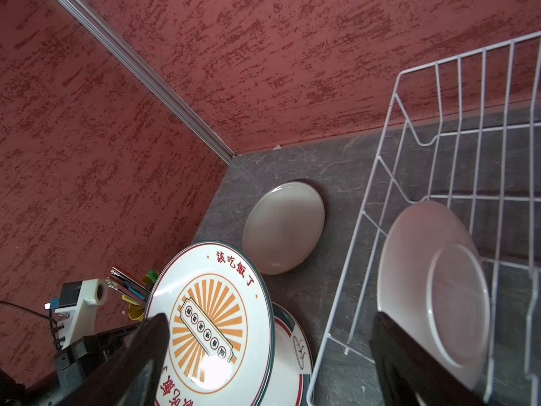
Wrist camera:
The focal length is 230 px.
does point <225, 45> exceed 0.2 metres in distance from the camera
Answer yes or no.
yes
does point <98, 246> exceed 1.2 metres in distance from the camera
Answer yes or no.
no
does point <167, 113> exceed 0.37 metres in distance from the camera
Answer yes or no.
yes
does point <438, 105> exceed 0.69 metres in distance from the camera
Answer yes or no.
no
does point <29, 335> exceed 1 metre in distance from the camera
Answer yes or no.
no
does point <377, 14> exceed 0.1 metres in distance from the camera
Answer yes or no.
yes
